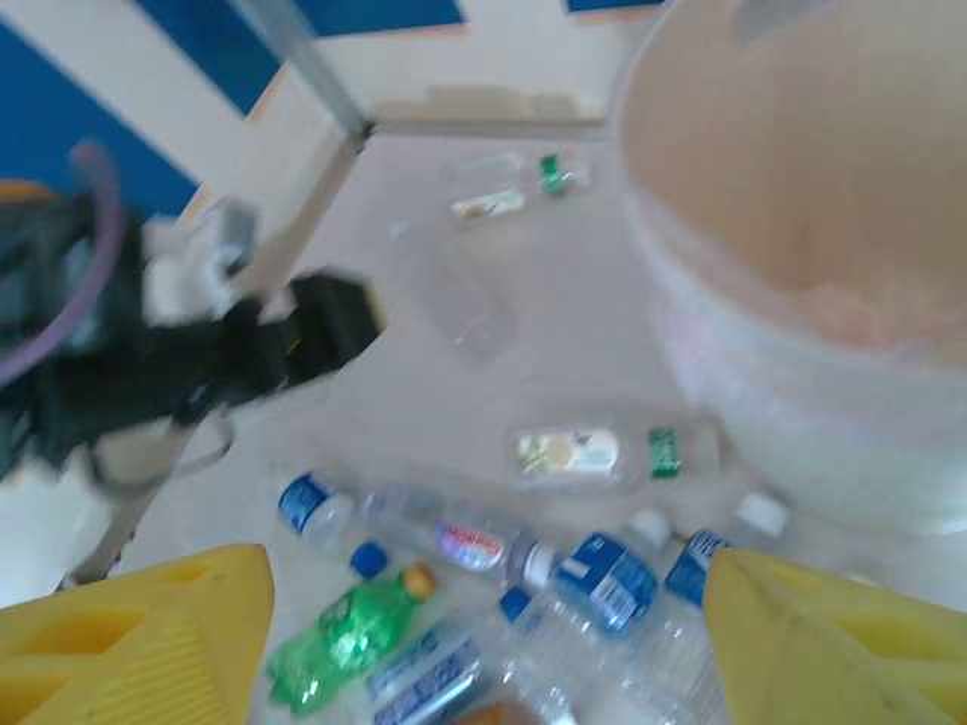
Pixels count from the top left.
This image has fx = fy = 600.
Prompt: What forward distance along the approach axis separates the fingertips from the bin at column 786, row 348, in inches? Roughly is fine.
Response: 4

Prompt: How far left/right must the TCP travel to sit in line with the bin at column 786, row 348, in inches? Roughly is fine. Use signs: + is right.
Response: 4

